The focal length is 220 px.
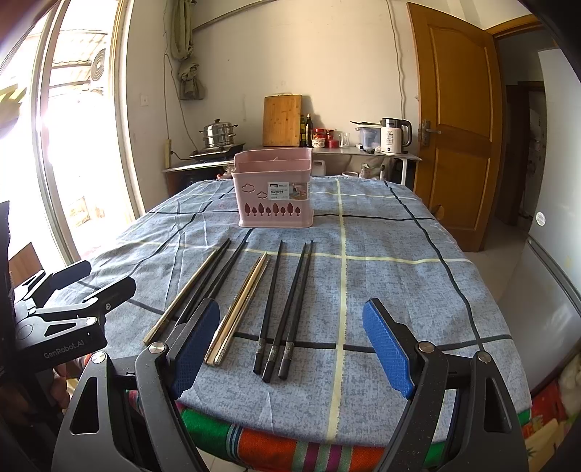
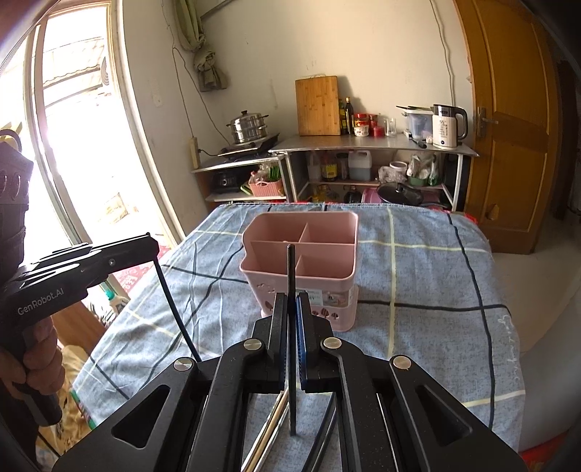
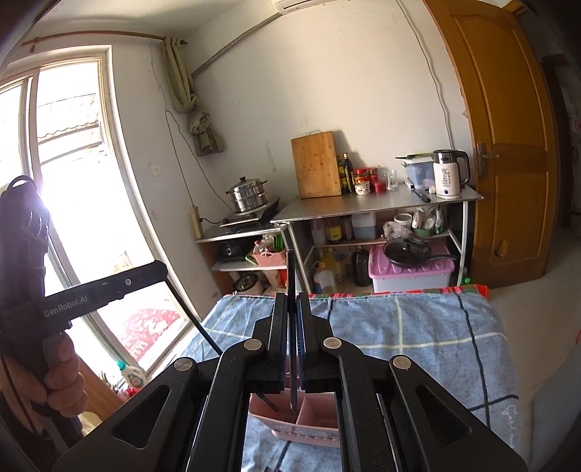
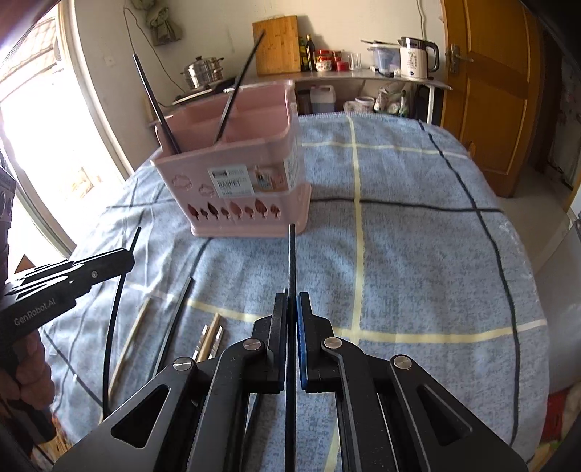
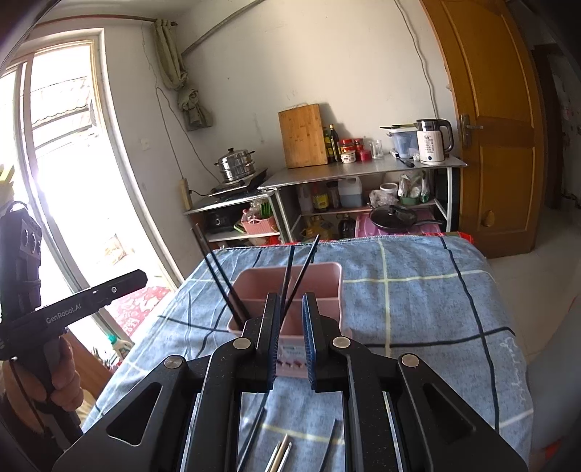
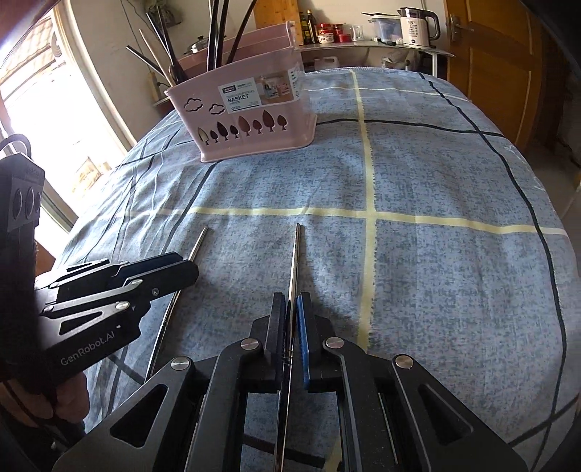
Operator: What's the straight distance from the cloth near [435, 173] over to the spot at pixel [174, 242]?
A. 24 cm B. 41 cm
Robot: A.
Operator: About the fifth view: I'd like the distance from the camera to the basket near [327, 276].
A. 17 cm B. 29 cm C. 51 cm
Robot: B.
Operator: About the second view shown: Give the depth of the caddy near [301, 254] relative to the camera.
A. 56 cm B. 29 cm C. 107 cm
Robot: B.
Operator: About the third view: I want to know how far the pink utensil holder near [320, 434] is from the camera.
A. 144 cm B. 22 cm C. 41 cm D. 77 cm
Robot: B.
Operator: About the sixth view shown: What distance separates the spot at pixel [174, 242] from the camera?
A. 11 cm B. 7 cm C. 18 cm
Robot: C.
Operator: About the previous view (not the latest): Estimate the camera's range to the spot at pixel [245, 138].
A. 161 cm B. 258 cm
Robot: A.
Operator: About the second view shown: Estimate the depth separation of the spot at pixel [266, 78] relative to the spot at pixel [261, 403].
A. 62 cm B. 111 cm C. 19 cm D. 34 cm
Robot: B.
